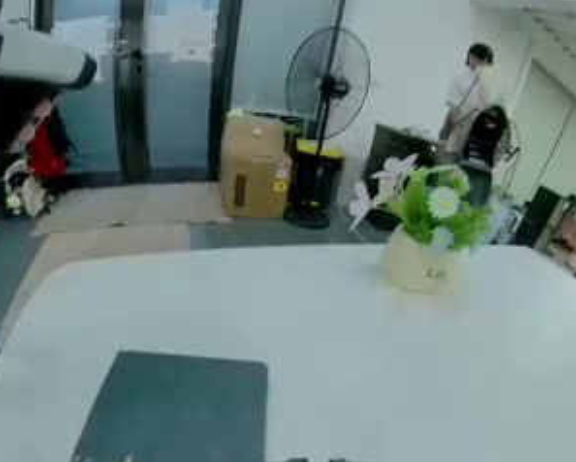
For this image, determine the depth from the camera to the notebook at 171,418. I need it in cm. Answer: About 18.4 cm from the camera.
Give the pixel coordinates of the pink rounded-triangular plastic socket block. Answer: I can't tell, because I don't see any pink rounded-triangular plastic socket block.
